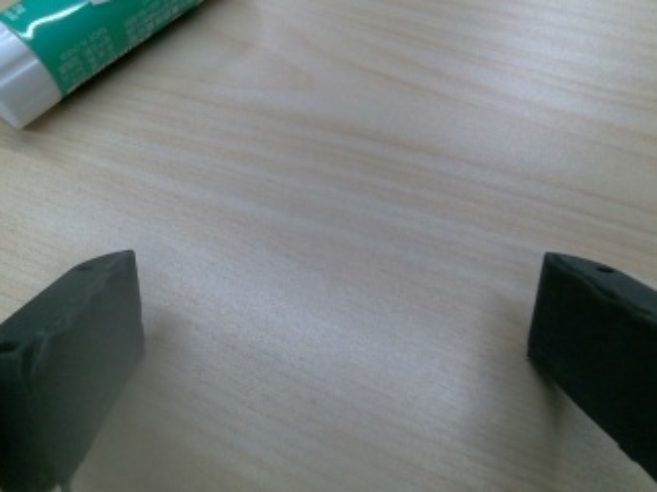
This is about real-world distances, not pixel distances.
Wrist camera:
Question: How much is the distance from the point at column 146, row 171 to the point at column 639, row 220?
Answer: 5.3in

Question: If I'm looking through this camera, how far away is the point at column 460, row 119?
Answer: 5.5in

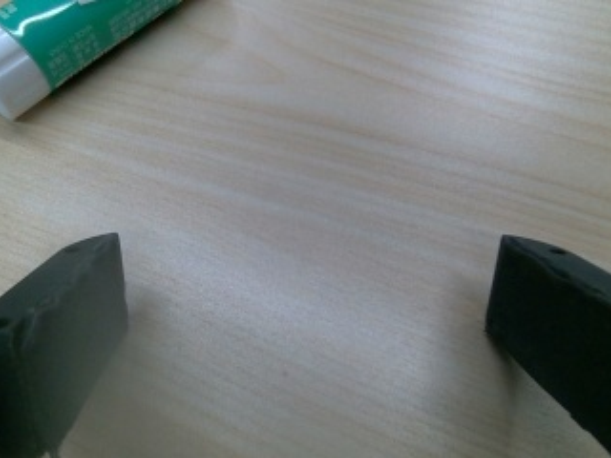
Question: How much is the distance from the point at column 596, row 201 to the point at column 506, row 407?
Answer: 2.7in

Question: If I'm looking through this camera, how far away is the point at column 506, row 407?
Answer: 3.9in

